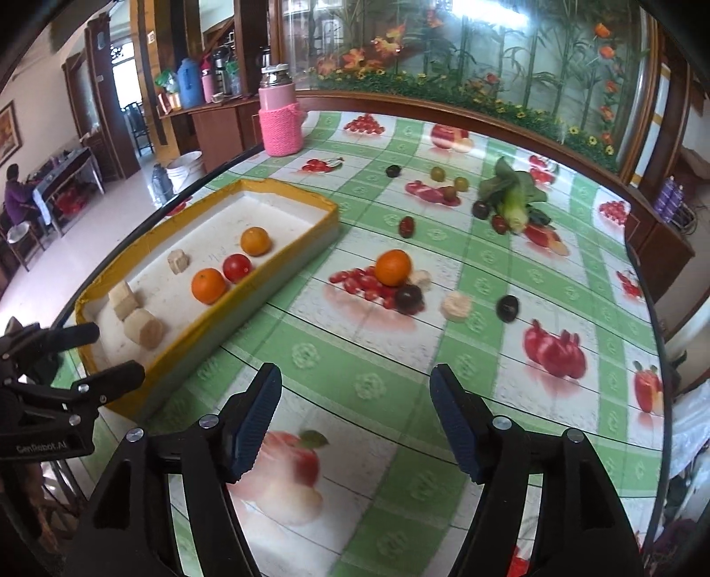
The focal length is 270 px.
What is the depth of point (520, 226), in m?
0.31
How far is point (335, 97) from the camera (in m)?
1.04
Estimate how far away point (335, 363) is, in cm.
21.2
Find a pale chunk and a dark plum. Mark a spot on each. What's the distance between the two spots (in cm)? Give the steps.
Pale chunk: at (456, 306), depth ~ 23.0 cm
Dark plum: at (408, 298), depth ~ 22.9 cm
Gap across the image ~ 4.5 cm
Depth gap = 23.0 - 22.9 = 0.1 cm
Total distance = sqrt(gap across the image**2 + depth gap**2) = sqrt(4.5**2 + 0.1**2) = 4.5 cm
